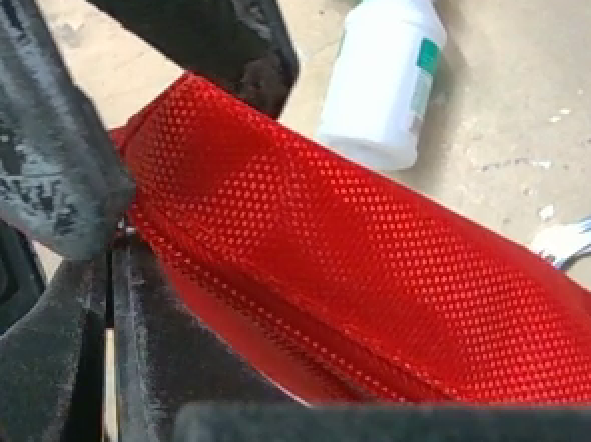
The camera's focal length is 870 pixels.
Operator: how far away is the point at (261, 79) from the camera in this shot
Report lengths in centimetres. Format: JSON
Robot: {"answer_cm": 13.9}
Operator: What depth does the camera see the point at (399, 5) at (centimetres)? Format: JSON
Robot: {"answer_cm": 39.7}
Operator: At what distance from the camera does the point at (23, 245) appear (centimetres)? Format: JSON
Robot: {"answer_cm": 48.2}
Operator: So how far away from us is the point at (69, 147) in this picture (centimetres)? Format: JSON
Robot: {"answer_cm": 9.7}
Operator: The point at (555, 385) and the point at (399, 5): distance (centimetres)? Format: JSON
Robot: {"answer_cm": 28.5}
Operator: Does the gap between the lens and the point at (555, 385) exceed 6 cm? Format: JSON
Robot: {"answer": true}
